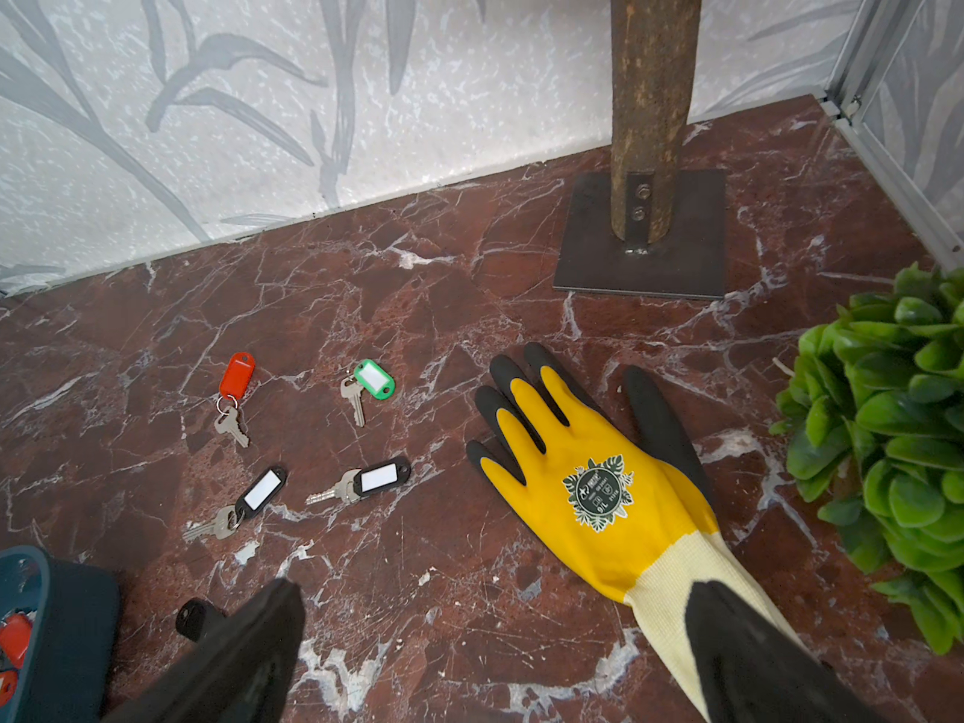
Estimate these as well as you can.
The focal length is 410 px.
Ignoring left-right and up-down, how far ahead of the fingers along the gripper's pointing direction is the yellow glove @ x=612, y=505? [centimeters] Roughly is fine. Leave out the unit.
13
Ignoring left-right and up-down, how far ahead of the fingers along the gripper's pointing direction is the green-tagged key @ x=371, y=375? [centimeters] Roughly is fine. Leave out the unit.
27
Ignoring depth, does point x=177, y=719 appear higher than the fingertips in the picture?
no
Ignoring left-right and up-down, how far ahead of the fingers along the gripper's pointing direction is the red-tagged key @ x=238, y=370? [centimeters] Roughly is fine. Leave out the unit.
30
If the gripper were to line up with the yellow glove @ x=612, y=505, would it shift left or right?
right
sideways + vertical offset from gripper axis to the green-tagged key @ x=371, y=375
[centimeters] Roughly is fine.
left by 12, then down by 9
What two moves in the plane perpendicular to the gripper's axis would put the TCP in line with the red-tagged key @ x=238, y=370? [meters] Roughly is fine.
left by 0.26, then down by 0.10
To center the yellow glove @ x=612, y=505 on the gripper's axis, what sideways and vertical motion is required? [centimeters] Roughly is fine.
right by 7, then down by 10
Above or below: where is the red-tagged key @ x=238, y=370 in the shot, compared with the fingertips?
above
